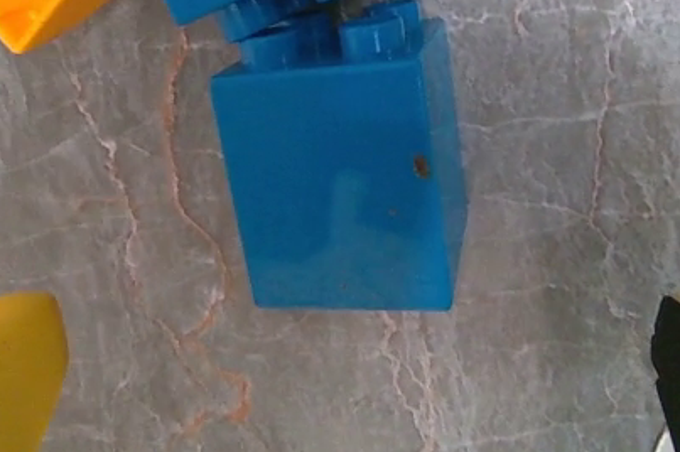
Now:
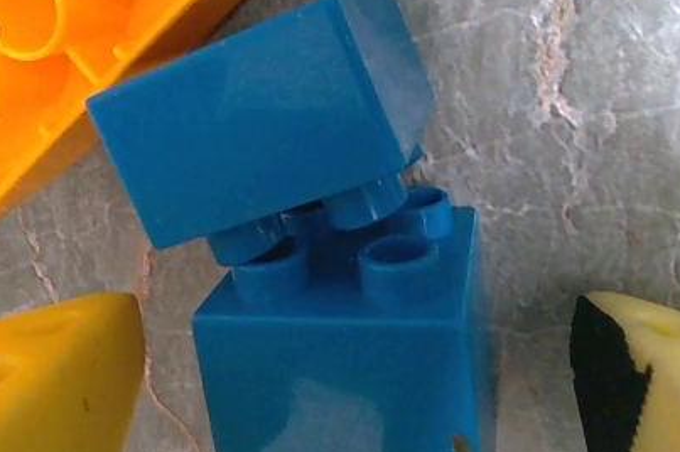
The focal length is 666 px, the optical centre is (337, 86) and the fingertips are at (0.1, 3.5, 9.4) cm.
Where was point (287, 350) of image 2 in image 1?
[286, 101]
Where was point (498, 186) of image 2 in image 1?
out of view
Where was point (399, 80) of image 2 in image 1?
out of view
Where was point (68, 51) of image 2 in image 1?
out of view
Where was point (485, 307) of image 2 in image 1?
[455, 107]
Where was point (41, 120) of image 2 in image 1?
out of view
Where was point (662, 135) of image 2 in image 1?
out of view
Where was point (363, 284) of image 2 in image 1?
[343, 49]
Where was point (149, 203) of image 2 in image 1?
out of view
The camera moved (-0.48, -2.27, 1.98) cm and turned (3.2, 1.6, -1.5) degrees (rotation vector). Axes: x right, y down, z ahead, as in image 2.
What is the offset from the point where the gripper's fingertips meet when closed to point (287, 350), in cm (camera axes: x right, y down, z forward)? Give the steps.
Same point in image 1: (286, 101)
Lens distortion: small
Corrected for the turn = (286, 101) rotated by (-3.2, -1.6, 1.5) degrees = (266, 137)
Disparity in y = 137 − 350 = -213 px
Pixels from centre = 137 − 86 = 51 px
Depth = (focal length × move down − pixels from centre × move ahead) / disparity = (666 × (-2.27) − 51 × 1.98) / (-213) = (-1511.82 − 100.98) / (-213) = -1612.8 / (-213) = 7.6 cm
Right of the camera = (x − centre x) × depth / focal length = (287 − 337) × 7.6 / 666 = -0.6 cm
Down from the camera = (y − centre y) × depth / focal length = (350 − 86) × 7.6 / 666 = 3.0 cm
Offset = (right, down, depth) − fingertips = (-0.6, 3.0, 7.6) − (0.1, 3.5, 9.4) = (-0.7, -0.5, -1.8) cm
Would closing now pinch that exact spot? maybe
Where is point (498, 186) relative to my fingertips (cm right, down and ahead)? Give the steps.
Same point in image 1: out of view, so can't triangulate
Depth ≈ 9.6 cm
Right of the camera = (x − centre x) × depth / focal length = (498 − 337) × 9.6 / 666 = 2.3 cm
Down from the camera = (y − centre y) × depth / focal length = (186 − 86) × 9.6 / 666 = 1.4 cm
Offset = (right, down, depth) − fingertips = (2.3, 1.4, 9.6) − (0.1, 3.5, 9.4) = (2.2, -2.1, 0.2) cm
Would closing now pinch that exact spot? maybe
